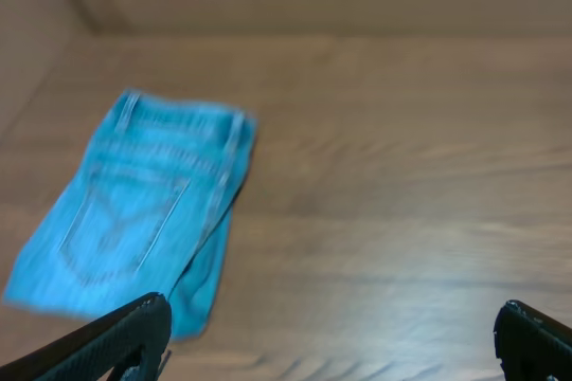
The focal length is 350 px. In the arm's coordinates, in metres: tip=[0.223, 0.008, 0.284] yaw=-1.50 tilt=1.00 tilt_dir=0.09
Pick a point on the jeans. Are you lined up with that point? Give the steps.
Jeans: pixel (128, 239)
Spot straight below the gripper: (341, 373)
Offset right in the image ≈ -0.241 m
Offset up in the image ≈ 0.130 m
Image right, in the arm's axes = (cos(yaw), sin(yaw)) = (cos(-1.50), sin(-1.50)) = (0.071, -0.997)
Image up, in the arm's axes = (-sin(yaw), cos(yaw)) = (0.997, 0.071)
Move = offset right × image right + offset up × image up = -0.241 × (0.071, -0.997) + 0.130 × (0.997, 0.071) = (0.112, 0.250) m
New position = tip + move = (0.223, 0.008) + (0.112, 0.250) = (0.335, 0.258) m
Distance to move = √(0.112² + 0.250²) = 0.274 m
Lined up (within 0.02 m)? 0.274 ≥ 0.02, so no
